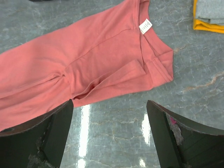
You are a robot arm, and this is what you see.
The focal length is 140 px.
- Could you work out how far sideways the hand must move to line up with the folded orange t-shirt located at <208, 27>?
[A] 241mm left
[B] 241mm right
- [B] 241mm right
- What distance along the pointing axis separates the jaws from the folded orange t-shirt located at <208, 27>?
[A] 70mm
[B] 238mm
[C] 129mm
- [B] 238mm
